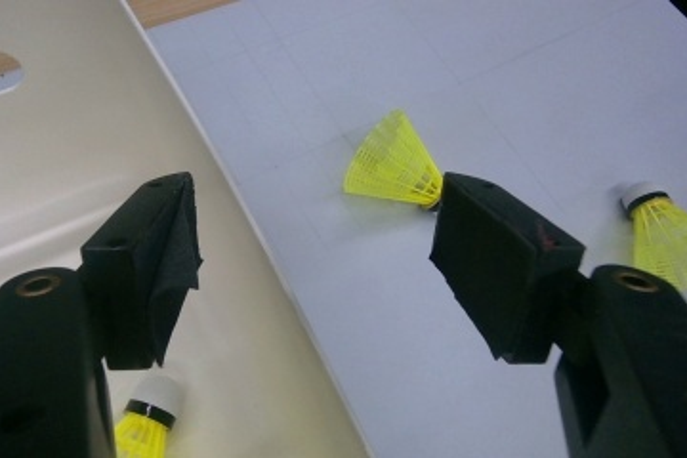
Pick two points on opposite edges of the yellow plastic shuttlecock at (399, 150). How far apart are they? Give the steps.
Real size ~ 5.5 cm
Endpoints: (390, 199), (406, 114)
Apparent size = sqrt((406 - 390)**2 + (199 - 114)**2) = 86 px
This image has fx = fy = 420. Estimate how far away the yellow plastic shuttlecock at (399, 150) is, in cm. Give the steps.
Distance = focal length * real size / apparent size = 420 * 5.5 / 86 = 26.9 cm
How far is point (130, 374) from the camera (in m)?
0.233
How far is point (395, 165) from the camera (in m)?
0.257
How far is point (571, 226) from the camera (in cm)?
31.6
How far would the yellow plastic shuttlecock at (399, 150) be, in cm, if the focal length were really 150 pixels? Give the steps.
Distance = focal length * real size / apparent size = 150 * 5.5 / 86 = 9.6 cm
